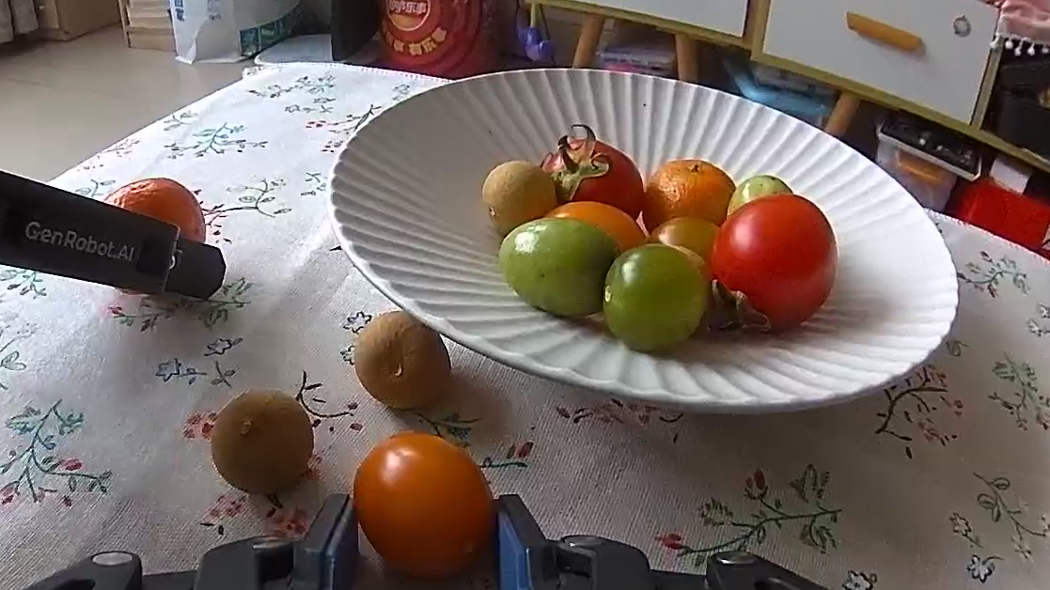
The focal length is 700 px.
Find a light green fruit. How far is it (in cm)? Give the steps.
Position in the image: (556, 261)
Edge pixels: (542, 309), (568, 218)
Apparent span = sqrt((568 - 542)**2 + (309 - 218)**2) = 95 px
Actual span ~ 2.6 cm
Depth = focal length * actual span / apparent span = 700 * 2.6 / 95 = 19.2 cm
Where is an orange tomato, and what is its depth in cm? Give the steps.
Position in the image: (426, 507)
Edge pixels: (380, 443), (467, 565)
Apparent span = sqrt((467 - 380)**2 + (565 - 443)**2) = 150 px
Actual span ~ 3.0 cm
Depth = focal length * actual span / apparent span = 700 * 3.0 / 150 = 14.0 cm
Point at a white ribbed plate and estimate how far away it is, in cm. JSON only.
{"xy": [405, 185], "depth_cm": 23.2}
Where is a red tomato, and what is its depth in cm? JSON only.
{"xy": [775, 249], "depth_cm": 17.3}
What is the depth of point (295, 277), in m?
0.249
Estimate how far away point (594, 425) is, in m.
0.184
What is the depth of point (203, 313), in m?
0.236
